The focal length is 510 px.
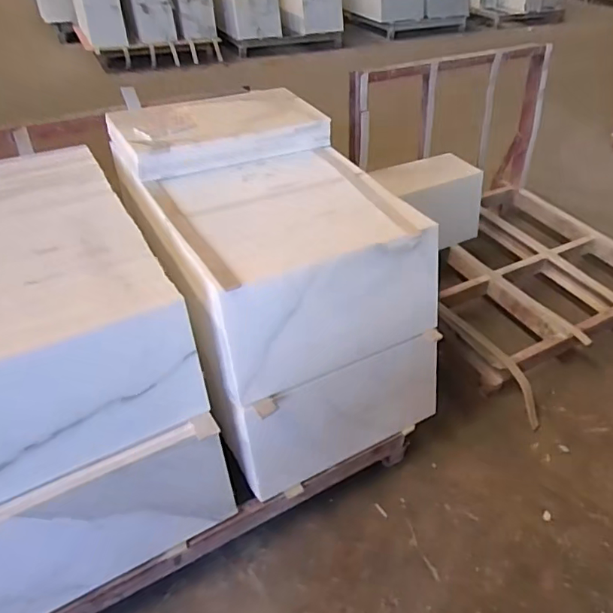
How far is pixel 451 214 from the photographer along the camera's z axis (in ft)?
7.358

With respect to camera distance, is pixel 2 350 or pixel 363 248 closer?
pixel 2 350

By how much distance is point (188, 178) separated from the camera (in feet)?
4.720

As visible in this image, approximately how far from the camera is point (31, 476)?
3.582 feet

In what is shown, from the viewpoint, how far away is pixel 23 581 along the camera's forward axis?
3.796 feet

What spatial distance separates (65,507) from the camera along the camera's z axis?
114.8 cm

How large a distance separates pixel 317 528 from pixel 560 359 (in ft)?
4.125

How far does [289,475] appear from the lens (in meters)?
1.416

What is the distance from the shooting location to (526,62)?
2.500 metres

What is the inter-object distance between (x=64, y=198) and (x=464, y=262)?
1698mm

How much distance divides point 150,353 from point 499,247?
1988 mm

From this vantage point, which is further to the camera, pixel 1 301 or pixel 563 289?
pixel 563 289

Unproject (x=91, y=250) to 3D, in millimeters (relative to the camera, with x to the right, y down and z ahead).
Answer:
(-483, -125, 1168)

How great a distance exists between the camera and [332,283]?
1.260 metres

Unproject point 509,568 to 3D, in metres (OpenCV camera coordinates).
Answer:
(0.595, 0.768, 1.474)

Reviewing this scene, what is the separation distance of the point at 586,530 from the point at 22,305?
5.549ft

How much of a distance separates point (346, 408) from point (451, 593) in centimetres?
60.9

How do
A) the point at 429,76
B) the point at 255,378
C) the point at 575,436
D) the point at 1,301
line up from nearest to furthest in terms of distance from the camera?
the point at 1,301 < the point at 255,378 < the point at 575,436 < the point at 429,76

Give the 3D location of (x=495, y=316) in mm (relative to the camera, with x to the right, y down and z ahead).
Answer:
(883, 46, 2376)

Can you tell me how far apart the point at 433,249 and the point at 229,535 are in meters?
0.954

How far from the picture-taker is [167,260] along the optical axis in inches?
53.52

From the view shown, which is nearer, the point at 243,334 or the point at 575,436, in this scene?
the point at 243,334

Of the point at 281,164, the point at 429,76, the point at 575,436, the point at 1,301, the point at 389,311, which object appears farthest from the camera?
the point at 429,76
